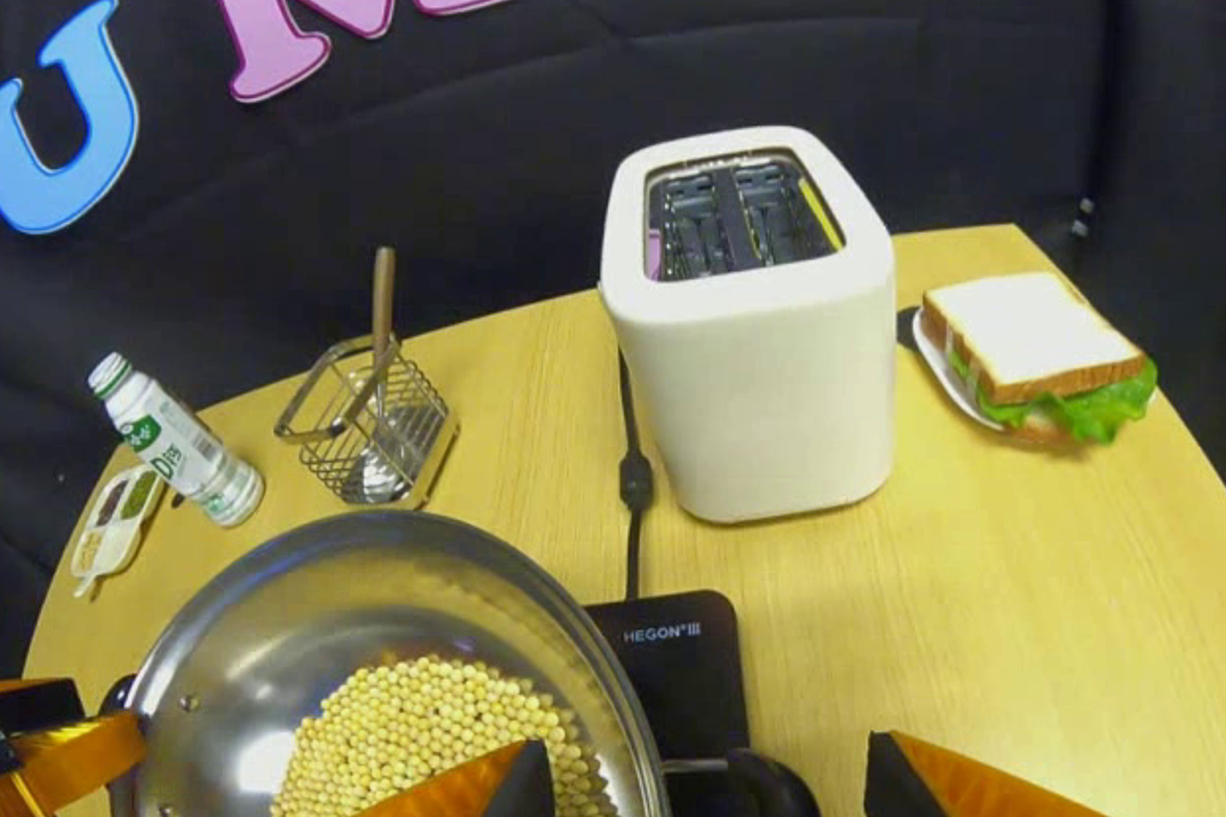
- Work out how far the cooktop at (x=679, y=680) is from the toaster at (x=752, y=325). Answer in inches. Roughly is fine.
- ~6 in.
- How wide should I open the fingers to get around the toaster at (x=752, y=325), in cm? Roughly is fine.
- ~11 cm.
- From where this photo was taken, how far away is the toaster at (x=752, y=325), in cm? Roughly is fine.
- ~23 cm.
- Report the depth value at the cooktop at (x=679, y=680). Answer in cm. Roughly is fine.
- ~24 cm.
